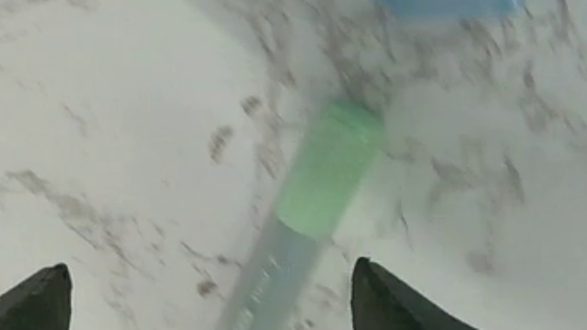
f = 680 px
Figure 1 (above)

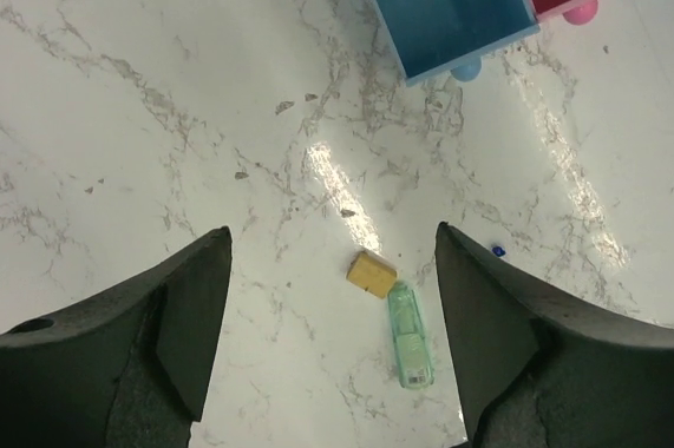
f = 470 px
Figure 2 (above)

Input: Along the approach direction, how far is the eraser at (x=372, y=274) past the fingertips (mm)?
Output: 84mm.
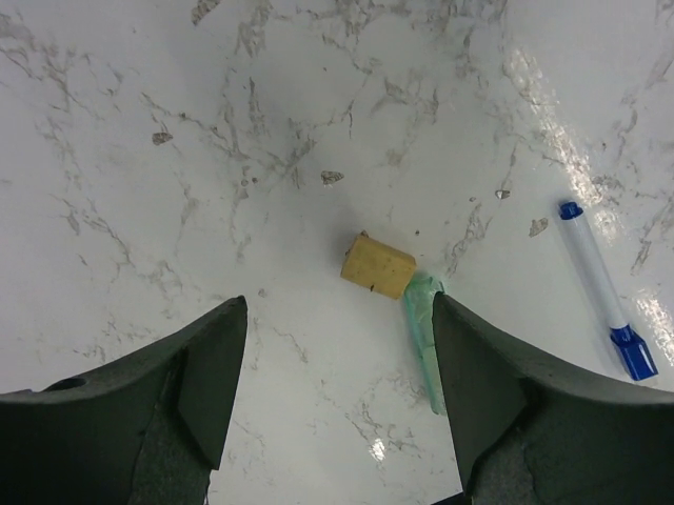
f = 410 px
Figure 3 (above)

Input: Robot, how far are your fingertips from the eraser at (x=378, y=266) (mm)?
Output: 58mm.
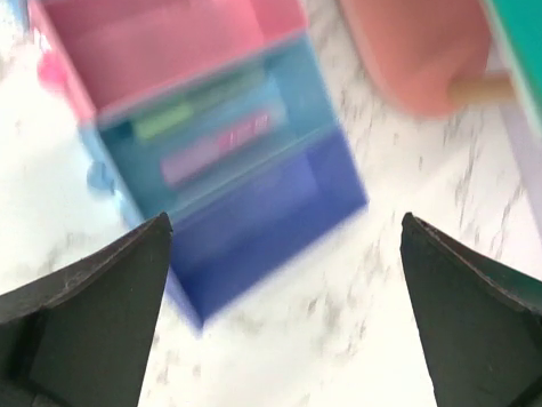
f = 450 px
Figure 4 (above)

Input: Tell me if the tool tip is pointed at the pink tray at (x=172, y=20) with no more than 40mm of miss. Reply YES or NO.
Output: NO.
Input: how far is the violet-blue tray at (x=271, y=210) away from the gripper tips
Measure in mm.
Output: 249mm.
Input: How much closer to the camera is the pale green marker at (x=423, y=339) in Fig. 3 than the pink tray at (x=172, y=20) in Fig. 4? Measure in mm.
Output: 131mm.
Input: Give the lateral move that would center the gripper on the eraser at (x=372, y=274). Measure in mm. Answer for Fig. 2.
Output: Right 28mm.
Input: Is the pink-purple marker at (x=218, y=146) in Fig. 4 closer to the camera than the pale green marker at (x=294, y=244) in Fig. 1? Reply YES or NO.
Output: NO.
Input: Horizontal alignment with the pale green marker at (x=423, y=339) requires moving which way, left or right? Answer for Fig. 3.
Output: Right.
